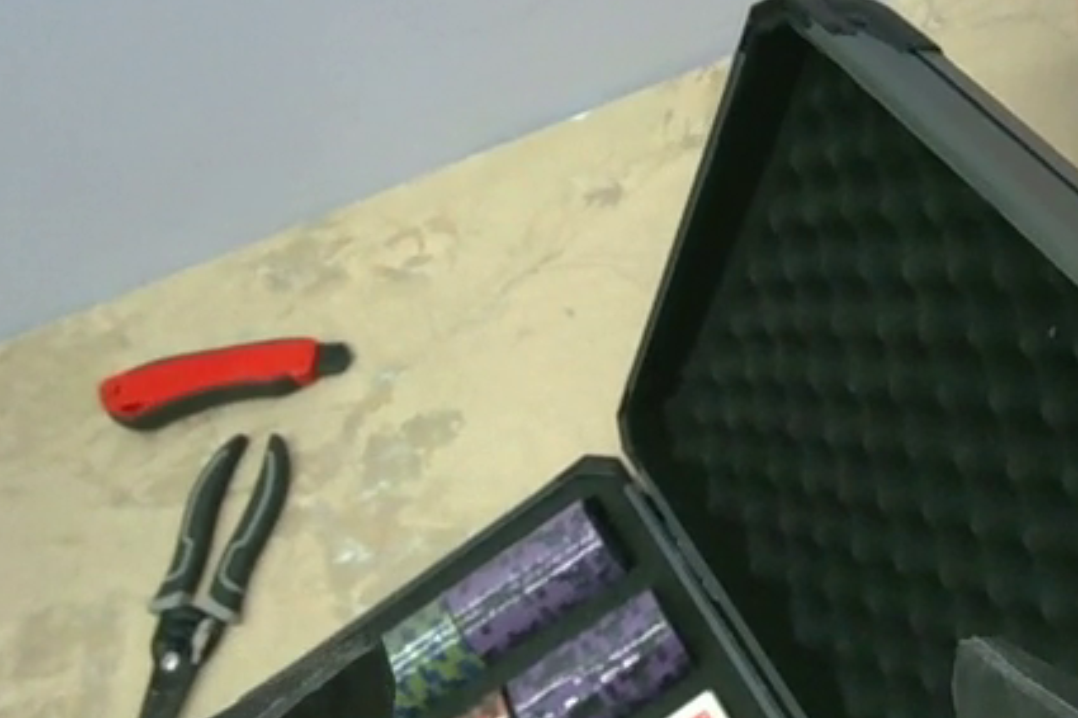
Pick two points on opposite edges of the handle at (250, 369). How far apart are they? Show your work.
Actual size ≈ 15.0 cm
Edge pixels: (105, 406), (346, 345)
Size in pixels = √((346 − 105)² + (406 − 345)²) = 249 px
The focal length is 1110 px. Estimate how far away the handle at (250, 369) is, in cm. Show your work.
Depth = focal length × actual size / size in pixels = 1110 × 15.0 / 249 = 66.9 cm
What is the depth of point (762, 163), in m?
0.394
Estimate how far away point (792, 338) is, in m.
0.400
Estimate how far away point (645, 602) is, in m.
0.424
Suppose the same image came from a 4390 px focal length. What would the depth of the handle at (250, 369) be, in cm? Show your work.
Depth = focal length × actual size / size in pixels = 4390 × 15.0 / 249 = 264.5 cm
